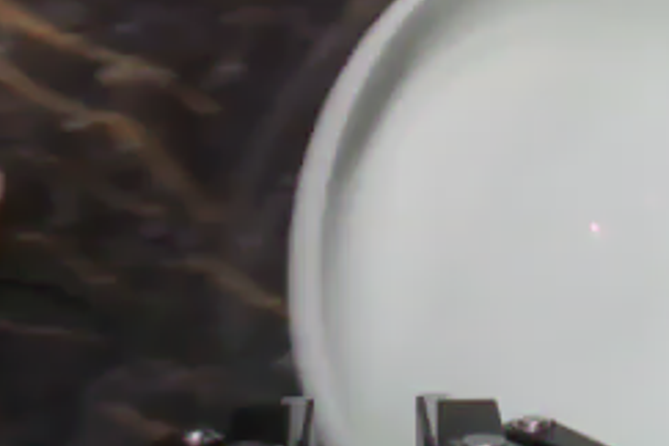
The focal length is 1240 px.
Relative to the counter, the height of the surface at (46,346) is 0 inches.
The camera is 12 inches above the counter.
